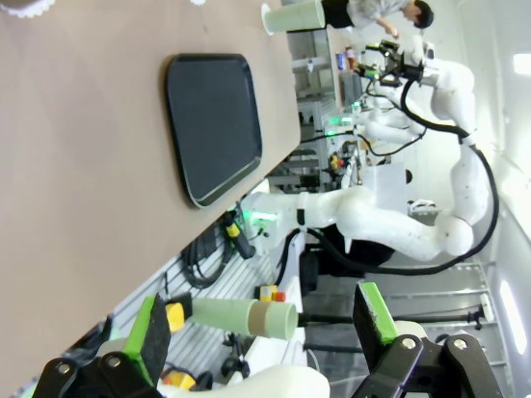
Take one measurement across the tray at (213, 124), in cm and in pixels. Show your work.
Real size ≈ 26.3 cm
Opposite edges: (202, 54), (226, 191)
Apparent size = √((226 − 202)² + (191 − 54)²) = 139 px
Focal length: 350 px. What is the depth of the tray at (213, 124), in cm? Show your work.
Depth = focal length × real size ÷ apparent size = 350 × 26.3 ÷ 139 = 66.2 cm
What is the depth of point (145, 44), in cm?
48.3
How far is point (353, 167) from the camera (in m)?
2.73
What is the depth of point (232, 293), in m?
1.02
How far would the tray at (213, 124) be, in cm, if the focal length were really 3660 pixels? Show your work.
Depth = focal length × real size ÷ apparent size = 3660 × 26.3 ÷ 139 = 692.5 cm
